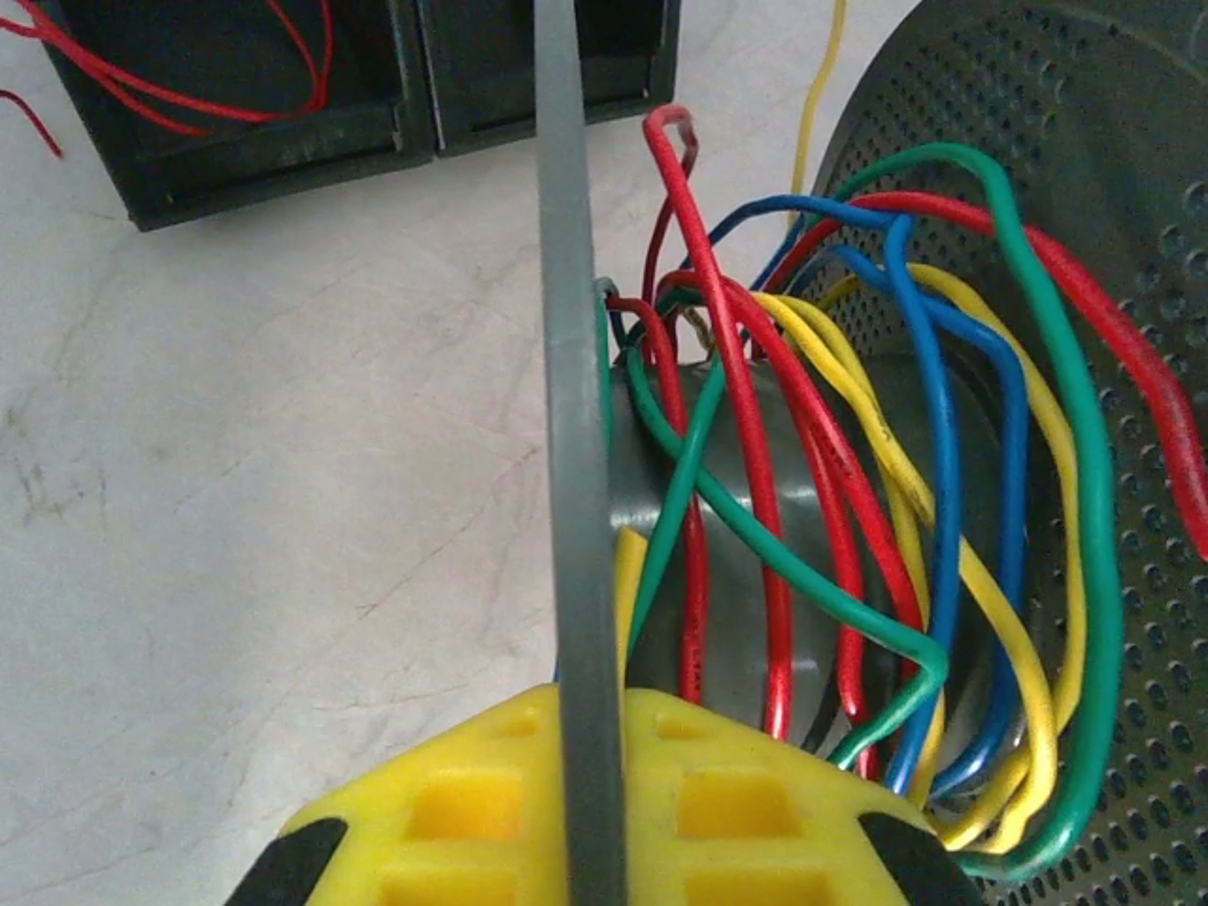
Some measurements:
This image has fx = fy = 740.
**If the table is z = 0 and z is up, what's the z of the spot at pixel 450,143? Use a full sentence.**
The spot at pixel 450,143 is 3.3 centimeters above the table.

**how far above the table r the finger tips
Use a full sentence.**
The fingertips are 23.4 centimeters off the table.

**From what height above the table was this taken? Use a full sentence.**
The camera is 32.6 centimeters above the table.

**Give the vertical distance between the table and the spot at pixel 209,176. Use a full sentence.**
Measured up from the table, the spot at pixel 209,176 is at 3.5 centimeters.

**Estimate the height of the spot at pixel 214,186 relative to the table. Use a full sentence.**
Measured up from the table, the spot at pixel 214,186 is at 3.1 centimeters.

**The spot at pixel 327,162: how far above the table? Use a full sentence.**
Relative to the table, the height of the spot at pixel 327,162 is 3.0 centimeters.

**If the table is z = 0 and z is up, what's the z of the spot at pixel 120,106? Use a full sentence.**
Relative to the table, the height of the spot at pixel 120,106 is 5.8 centimeters.

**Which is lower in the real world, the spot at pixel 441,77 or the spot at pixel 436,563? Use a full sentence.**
The one that's lower is the spot at pixel 436,563.

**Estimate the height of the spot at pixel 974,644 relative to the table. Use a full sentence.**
Measured up from the table, the spot at pixel 974,644 is at 23.8 centimeters.

